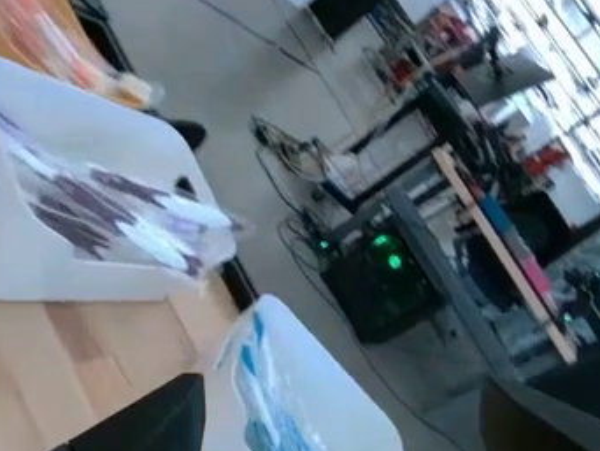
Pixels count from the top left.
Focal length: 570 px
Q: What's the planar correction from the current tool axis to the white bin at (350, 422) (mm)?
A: It's 45 mm to the right and 235 mm down.
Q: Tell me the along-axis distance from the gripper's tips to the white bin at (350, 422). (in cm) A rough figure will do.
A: About 36 cm along the axis.
